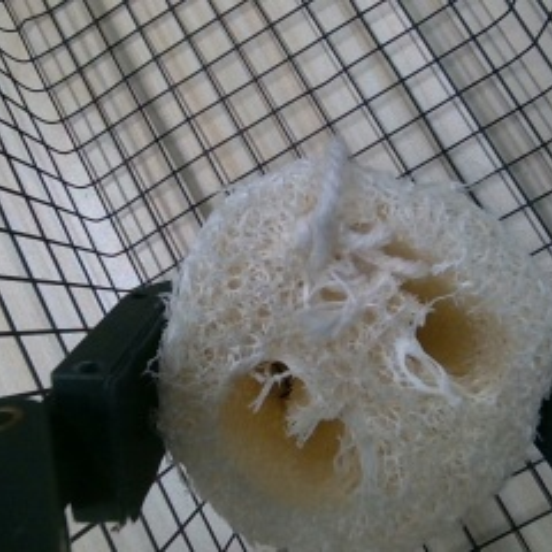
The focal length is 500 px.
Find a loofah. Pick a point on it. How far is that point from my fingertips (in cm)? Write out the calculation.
Where the fingertips would meet: pixel (333, 304), depth ≈ 11.2 cm
Loofah: pixel (364, 334), depth ≈ 6.2 cm
Forward = object depth - fingertip depth = 6.2 - 11.2 = -5.0 cm
Right of the fingertips ≈ 0.0 cm
Down from the fingertips ≈ 0.1 cm
Straight-line distance = √(forward² + right² + down²) = √((-5.0)² + 0.0² + 0.1²) = 5.0 cm
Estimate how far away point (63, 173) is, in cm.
17.1
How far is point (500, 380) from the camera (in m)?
0.063
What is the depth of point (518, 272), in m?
0.061
